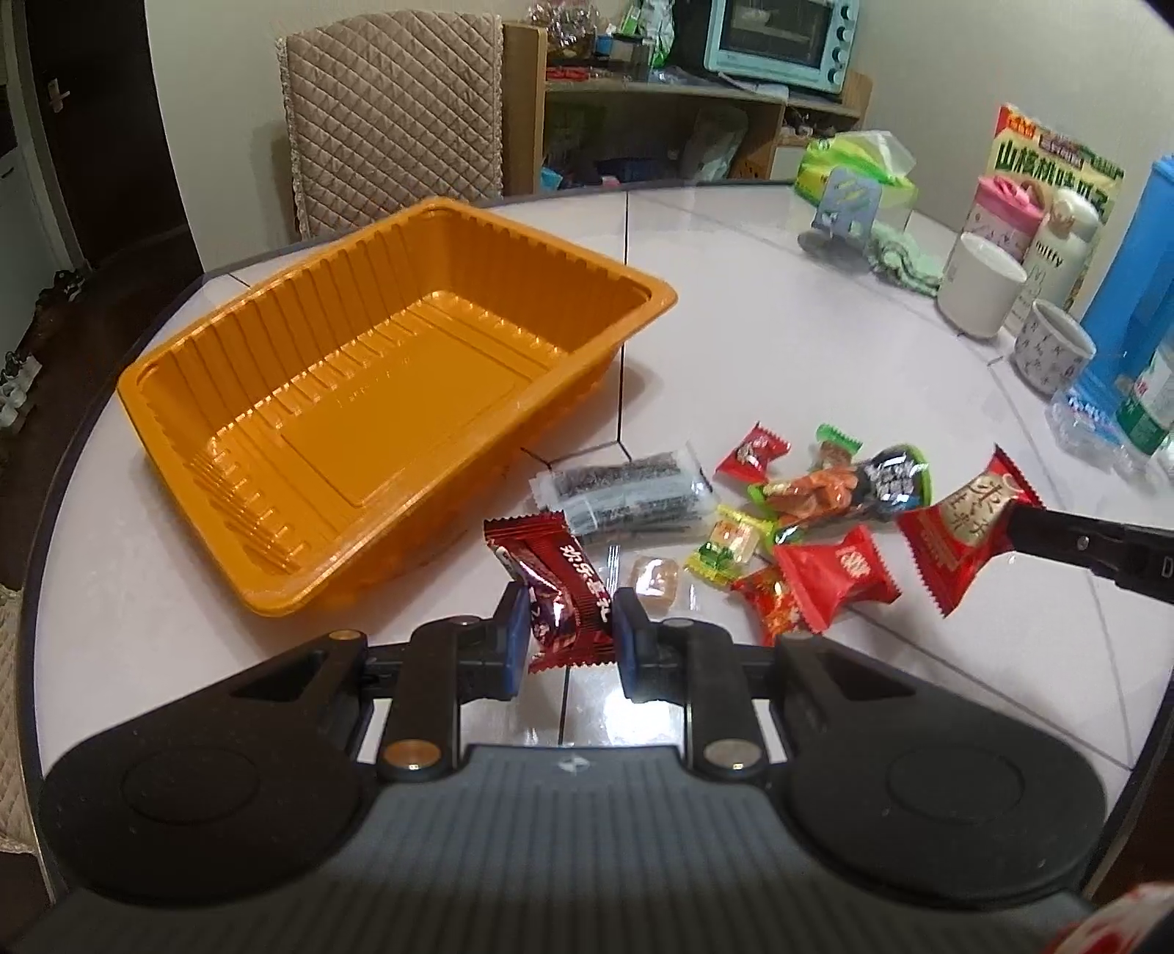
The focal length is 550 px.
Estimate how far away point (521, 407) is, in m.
0.235
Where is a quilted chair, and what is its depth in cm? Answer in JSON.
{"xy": [388, 110], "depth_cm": 84.7}
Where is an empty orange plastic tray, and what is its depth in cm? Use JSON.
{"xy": [243, 434], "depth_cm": 30.1}
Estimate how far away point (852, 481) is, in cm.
26.5
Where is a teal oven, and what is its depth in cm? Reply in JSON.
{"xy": [777, 40], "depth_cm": 94.3}
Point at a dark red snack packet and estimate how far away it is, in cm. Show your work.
Pixel: (560, 579)
Edges: (529, 514), (581, 666)
Apparent size = sqrt((581 - 529)^2 + (666 - 514)^2) = 161 px
Real size ≈ 4.8 cm
Distance from the camera = focal length * real size / apparent size = 550 * 4.8 / 161 = 16.4 cm
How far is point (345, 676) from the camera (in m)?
0.079
